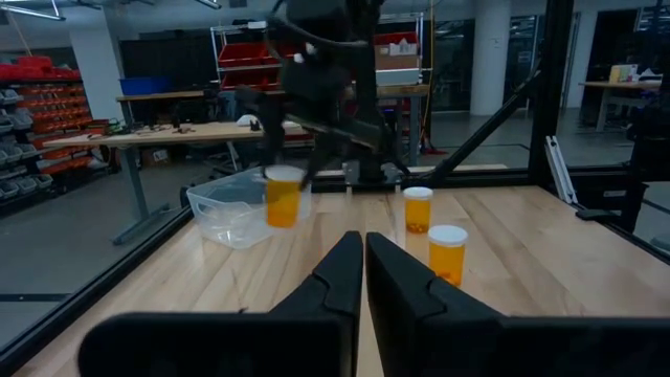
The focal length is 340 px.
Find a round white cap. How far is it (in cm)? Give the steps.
Location: (283, 173)
Edge pixels: (265, 171), (302, 175)
Apparent span = √((302 − 265)² + (175 − 171)²) = 37 px
True span ≈ 4.5 cm
Depth = focal length × true span ÷ apparent span = 340 × 4.5 ÷ 37 = 41.4 cm
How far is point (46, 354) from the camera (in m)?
0.34
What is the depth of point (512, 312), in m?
0.36
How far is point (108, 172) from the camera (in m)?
4.67
